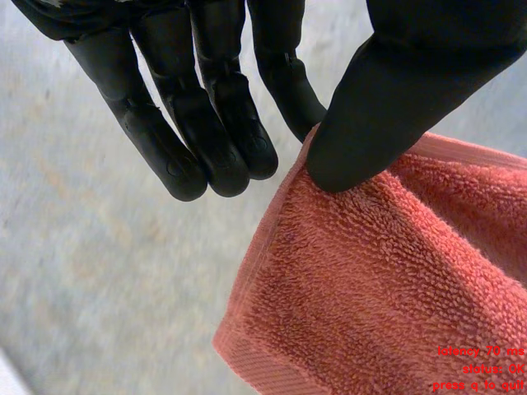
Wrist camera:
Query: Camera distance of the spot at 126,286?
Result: 0.619 meters
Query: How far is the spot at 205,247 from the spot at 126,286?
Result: 0.167 meters
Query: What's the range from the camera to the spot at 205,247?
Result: 0.657 meters
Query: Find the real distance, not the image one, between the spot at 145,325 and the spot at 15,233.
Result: 0.293 meters
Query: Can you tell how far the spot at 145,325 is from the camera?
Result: 0.616 meters
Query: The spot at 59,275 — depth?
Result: 0.602 meters
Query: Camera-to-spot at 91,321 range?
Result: 0.599 meters
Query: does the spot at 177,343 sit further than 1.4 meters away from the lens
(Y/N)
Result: N
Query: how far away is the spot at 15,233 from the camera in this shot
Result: 0.591 meters
